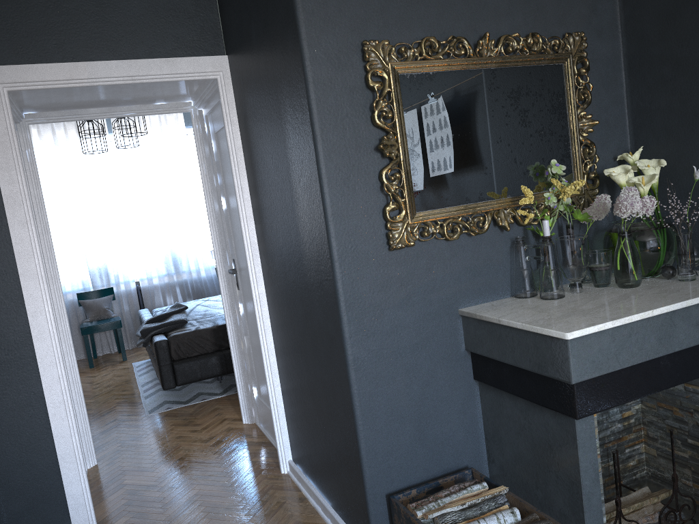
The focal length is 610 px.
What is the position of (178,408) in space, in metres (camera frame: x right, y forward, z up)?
(-1.36, 4.82, -1.09)

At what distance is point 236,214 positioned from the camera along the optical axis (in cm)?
372

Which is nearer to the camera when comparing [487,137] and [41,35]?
[487,137]

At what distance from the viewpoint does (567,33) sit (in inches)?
99.5

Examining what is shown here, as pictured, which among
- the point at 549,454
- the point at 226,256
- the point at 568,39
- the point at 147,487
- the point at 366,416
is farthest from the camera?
the point at 226,256

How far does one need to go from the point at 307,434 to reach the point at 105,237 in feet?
16.8

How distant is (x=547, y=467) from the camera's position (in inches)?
85.7

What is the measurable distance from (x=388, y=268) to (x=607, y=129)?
123 centimetres

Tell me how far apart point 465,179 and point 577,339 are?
2.61 ft

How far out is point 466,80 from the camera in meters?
2.36

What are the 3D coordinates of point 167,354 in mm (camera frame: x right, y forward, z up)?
(-1445, 4807, -658)

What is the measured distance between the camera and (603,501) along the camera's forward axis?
2.08m

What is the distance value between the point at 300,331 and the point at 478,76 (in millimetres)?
1342

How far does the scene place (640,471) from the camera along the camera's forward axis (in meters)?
2.84

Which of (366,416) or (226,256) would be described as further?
(226,256)

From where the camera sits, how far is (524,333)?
2.09 metres

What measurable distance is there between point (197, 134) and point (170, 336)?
1789mm

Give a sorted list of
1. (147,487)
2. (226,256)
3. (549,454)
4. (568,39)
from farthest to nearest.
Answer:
(226,256) > (147,487) > (568,39) > (549,454)

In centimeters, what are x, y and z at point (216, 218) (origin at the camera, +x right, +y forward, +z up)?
(-90, 407, 36)

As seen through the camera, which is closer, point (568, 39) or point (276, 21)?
point (276, 21)

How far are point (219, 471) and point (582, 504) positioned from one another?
2.19 meters

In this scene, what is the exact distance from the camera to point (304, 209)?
2411 mm

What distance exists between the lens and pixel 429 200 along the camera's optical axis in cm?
234
